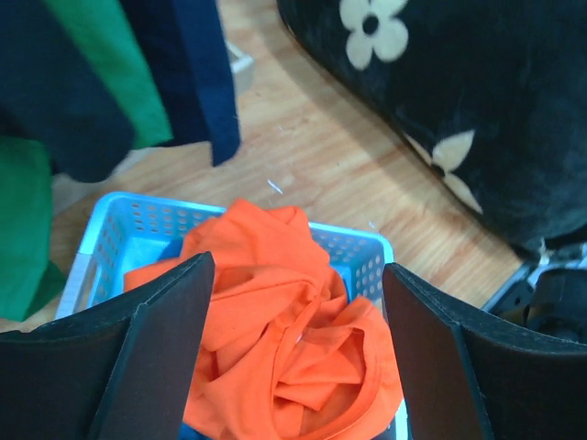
Estimate how far from the lens the fabric located at x=296, y=362 is. -> approx. 11.3 in
